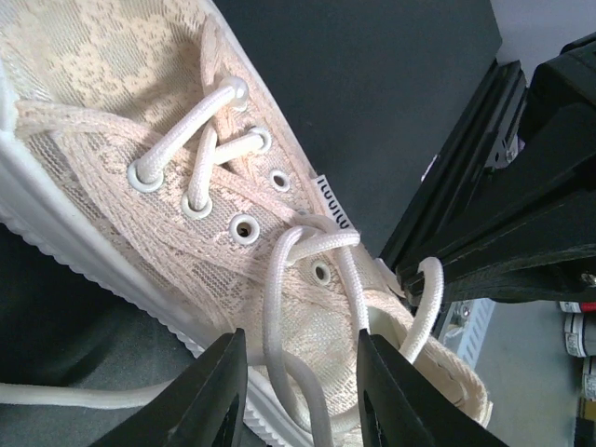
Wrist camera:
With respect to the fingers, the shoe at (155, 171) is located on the left.
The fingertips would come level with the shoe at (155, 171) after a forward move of 2.0 centimeters.
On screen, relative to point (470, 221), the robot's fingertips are lower.
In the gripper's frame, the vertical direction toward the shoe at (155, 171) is up.
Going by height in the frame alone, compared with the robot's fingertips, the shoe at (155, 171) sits higher.
